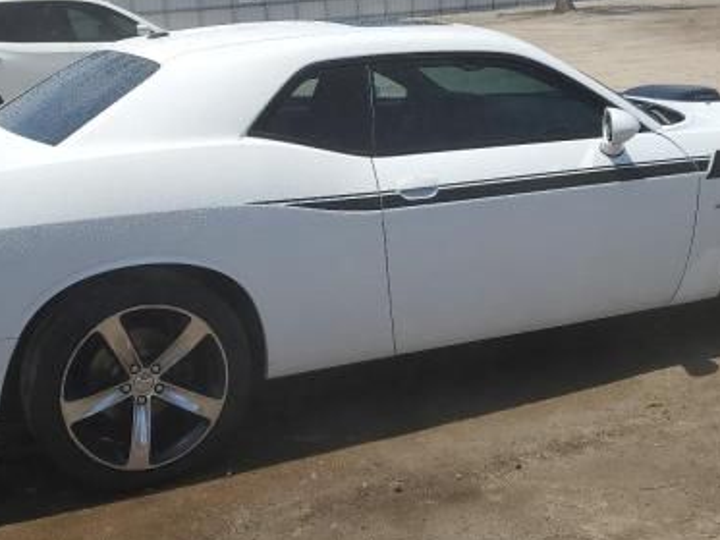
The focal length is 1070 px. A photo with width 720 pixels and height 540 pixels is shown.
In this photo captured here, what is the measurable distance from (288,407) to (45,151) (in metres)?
1.51

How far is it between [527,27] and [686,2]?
12073 millimetres

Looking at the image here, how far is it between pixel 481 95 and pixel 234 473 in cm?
174

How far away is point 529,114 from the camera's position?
4.26 metres

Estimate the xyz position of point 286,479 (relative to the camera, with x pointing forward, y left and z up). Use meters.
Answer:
(3.79, 0.26, -0.74)

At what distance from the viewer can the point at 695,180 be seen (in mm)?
4446

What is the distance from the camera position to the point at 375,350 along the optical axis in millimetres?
3990

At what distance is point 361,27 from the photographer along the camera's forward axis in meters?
4.41

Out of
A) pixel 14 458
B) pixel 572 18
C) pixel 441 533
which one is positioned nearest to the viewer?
pixel 441 533

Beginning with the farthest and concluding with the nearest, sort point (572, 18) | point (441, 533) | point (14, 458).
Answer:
point (572, 18)
point (14, 458)
point (441, 533)

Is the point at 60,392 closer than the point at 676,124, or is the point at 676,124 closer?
the point at 60,392

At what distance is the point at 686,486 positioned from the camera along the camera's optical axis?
3.64m

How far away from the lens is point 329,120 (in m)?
3.91

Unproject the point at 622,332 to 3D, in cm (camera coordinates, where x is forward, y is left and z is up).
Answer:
(515, -125, -30)

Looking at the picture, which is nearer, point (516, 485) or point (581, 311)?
point (516, 485)

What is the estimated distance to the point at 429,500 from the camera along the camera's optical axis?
360cm

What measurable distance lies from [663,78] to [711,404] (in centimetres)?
1273

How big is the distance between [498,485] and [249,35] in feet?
6.50

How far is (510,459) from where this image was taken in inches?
153

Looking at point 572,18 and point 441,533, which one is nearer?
point 441,533

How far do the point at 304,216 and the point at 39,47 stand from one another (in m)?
8.41

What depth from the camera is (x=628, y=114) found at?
414 centimetres

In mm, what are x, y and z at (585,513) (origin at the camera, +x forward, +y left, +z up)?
(3487, -729, -789)
